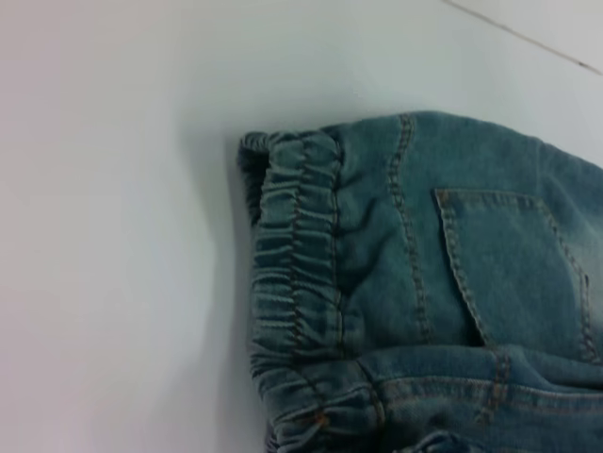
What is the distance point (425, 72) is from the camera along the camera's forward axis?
1.296 ft

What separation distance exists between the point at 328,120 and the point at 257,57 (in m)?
0.05

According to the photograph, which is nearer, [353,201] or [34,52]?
[34,52]

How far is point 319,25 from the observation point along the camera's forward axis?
35.1cm

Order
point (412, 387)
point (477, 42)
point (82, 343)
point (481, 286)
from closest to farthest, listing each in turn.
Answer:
point (82, 343), point (412, 387), point (481, 286), point (477, 42)

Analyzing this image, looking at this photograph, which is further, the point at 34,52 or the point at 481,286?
the point at 481,286

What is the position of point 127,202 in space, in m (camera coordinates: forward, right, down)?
(0.260, -0.076, -0.012)

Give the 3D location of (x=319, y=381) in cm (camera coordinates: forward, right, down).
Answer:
(26.4, 1.1, 7.0)

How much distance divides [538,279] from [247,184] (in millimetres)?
210

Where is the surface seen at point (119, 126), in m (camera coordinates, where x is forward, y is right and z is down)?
(0.263, -0.080, -0.046)

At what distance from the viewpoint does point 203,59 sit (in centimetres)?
29.8

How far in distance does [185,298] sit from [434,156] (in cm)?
18.2

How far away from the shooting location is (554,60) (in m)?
0.50

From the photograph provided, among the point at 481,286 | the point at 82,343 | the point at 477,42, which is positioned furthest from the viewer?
the point at 477,42

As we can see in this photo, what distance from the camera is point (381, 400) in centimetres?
27.3

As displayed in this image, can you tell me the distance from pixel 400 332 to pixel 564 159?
22.8 cm

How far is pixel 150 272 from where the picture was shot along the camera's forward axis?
0.26 metres

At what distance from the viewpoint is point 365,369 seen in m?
0.28

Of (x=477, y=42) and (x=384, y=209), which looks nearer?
(x=384, y=209)

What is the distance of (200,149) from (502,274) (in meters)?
0.21

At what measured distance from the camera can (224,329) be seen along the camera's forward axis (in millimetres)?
268

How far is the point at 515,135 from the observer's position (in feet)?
1.31

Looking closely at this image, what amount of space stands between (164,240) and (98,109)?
2.58 inches
